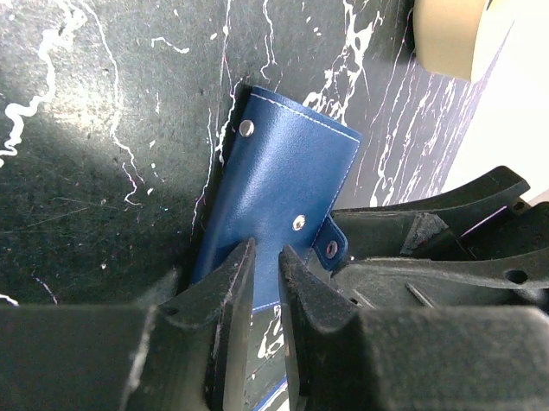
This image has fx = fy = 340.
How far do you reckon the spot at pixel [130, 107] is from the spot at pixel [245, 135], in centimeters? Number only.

4.4

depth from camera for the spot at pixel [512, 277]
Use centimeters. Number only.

15.9

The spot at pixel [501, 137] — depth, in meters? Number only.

0.600

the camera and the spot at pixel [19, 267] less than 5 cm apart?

No.

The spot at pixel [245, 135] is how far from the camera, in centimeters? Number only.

12.8

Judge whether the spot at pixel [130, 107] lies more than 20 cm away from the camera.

No.

